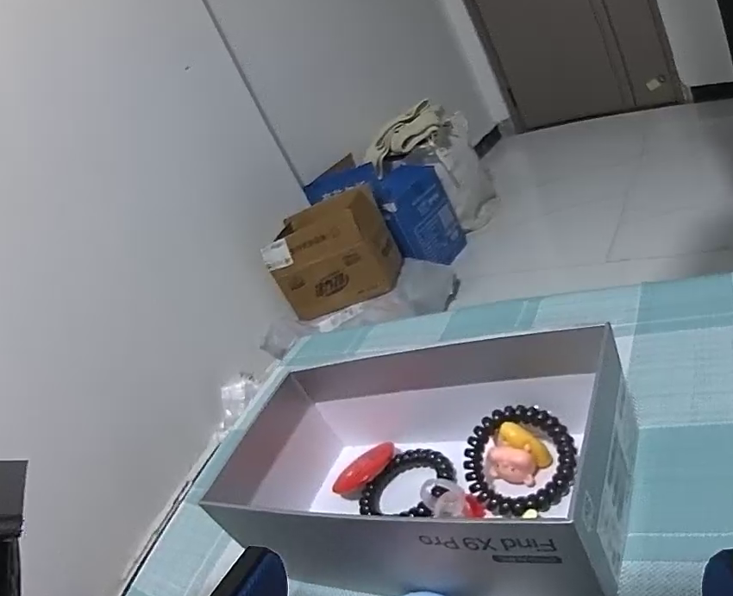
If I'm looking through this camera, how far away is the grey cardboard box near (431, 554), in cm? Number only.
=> 16.4
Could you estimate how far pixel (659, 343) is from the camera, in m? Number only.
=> 0.253
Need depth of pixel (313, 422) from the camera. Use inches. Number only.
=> 11.8
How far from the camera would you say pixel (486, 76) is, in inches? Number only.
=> 93.5
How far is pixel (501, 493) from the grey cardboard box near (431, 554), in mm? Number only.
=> 68
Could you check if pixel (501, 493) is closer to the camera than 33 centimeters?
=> yes
